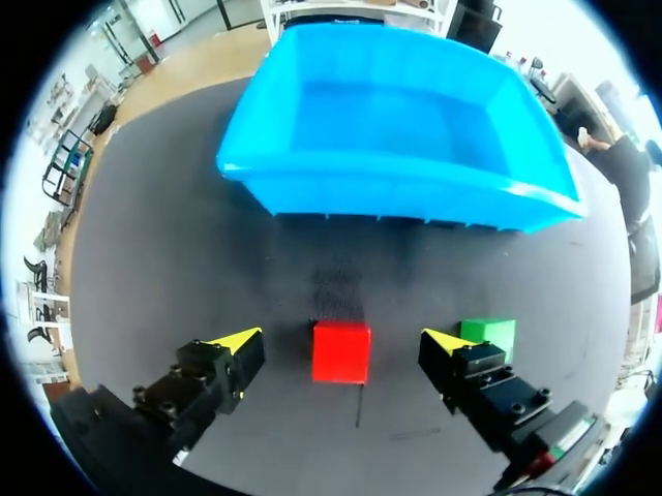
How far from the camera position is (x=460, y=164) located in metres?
0.149

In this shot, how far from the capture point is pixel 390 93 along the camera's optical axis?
163 mm

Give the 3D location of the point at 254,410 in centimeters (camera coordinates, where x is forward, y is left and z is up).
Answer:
(11.9, 6.2, -11.5)

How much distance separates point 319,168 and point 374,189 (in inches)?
1.35

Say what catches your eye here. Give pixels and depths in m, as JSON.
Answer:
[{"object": "green cube", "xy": [491, 333], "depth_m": 0.100}, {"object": "red cube", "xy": [341, 352], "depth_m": 0.103}, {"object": "blue plastic box", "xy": [393, 124], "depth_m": 0.156}]

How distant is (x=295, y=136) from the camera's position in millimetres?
152

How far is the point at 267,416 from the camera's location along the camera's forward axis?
4.63 inches

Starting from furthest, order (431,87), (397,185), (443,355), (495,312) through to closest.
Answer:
(431,87) → (495,312) → (397,185) → (443,355)

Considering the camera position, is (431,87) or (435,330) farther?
(431,87)

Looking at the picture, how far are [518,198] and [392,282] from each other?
3.70 inches

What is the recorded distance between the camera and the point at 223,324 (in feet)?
0.433

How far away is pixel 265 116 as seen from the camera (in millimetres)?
101

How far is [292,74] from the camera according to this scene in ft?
0.436

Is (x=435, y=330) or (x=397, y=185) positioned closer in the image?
(x=397, y=185)

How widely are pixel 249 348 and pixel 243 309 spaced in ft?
0.159

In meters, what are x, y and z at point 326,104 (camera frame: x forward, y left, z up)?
(0.156, 0.012, 0.127)

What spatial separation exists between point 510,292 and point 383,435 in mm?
145

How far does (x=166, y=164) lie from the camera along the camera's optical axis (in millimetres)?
162
